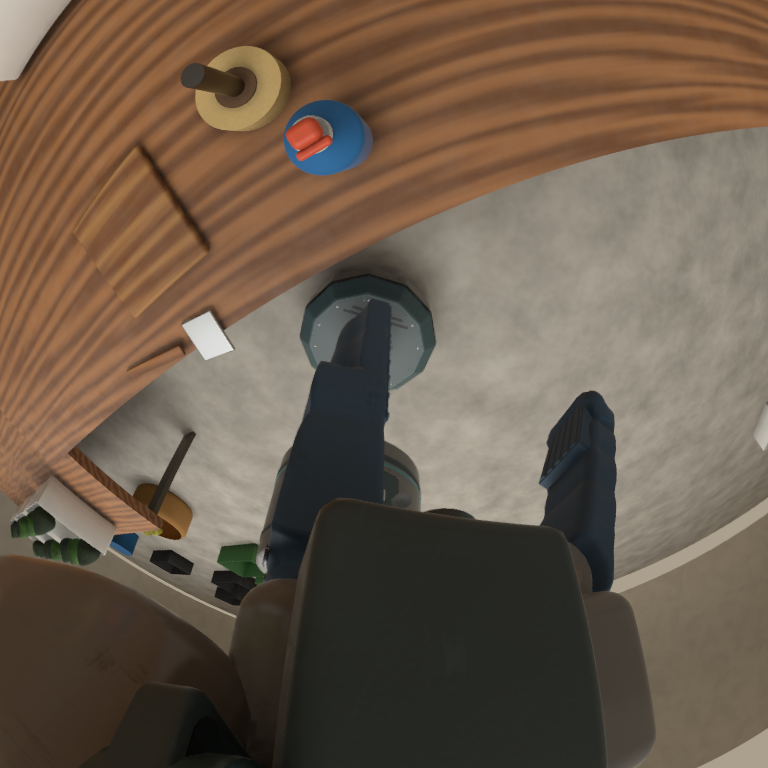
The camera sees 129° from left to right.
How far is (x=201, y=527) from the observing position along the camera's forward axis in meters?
2.822

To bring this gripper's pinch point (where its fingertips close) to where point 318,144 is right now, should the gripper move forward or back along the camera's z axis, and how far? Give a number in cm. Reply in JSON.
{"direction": "forward", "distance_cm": 8.6}

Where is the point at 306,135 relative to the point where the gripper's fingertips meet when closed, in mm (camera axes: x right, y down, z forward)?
(-63, -183, 75)

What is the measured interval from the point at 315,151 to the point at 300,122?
0.099ft

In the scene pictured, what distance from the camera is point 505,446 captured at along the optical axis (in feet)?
6.254

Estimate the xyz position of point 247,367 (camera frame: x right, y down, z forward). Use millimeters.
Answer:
(-678, -82, 1602)

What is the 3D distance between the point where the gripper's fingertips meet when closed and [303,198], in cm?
44.0

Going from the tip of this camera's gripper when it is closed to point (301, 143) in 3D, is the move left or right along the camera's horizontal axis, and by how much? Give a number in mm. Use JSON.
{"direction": "left", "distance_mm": 68}

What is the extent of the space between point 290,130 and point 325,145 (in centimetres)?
3.3

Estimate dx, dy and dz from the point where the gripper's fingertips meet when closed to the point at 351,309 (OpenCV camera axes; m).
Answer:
(-0.114, -0.242, 1.034)

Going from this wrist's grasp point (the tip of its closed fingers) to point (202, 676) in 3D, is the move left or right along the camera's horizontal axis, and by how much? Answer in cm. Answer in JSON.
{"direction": "left", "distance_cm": 2.0}

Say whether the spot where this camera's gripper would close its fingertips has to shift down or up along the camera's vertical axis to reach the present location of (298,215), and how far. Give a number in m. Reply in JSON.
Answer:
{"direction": "up", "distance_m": 0.249}

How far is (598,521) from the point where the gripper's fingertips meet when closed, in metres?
0.112

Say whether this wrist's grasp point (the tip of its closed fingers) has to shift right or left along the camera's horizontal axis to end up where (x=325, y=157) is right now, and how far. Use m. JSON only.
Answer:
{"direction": "left", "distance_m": 0.059}

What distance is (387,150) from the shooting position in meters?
0.424

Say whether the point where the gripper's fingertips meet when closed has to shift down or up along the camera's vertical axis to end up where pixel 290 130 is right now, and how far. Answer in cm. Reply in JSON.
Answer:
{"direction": "up", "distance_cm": 18.9}

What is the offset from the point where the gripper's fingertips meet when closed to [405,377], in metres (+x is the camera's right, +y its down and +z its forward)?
(0.087, -0.005, 1.214)

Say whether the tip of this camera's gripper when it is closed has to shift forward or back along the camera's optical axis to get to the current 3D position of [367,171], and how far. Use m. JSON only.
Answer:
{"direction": "forward", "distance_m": 0.297}

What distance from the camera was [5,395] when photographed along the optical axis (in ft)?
2.611

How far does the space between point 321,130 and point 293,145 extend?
0.027 m
